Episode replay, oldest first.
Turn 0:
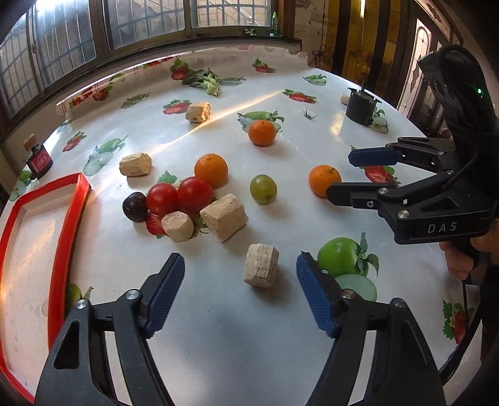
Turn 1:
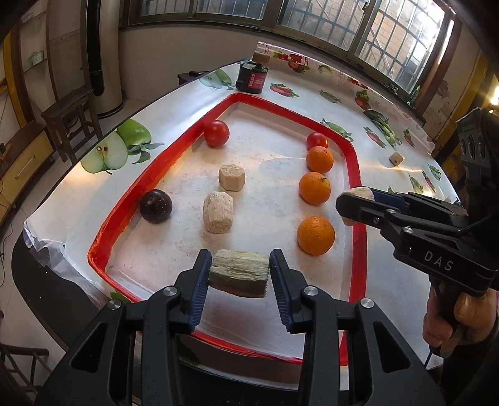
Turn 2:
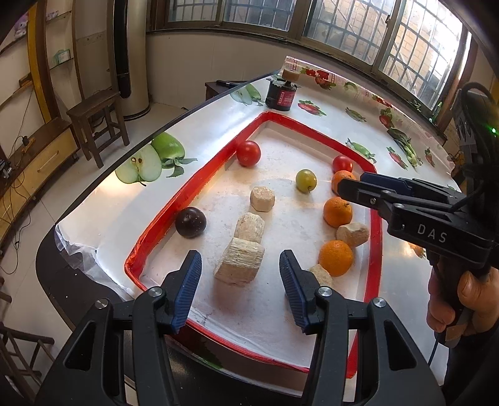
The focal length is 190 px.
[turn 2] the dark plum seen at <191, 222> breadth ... 1.1 in.
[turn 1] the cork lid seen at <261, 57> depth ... 11.5 in.
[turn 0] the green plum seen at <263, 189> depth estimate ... 6.8 in.
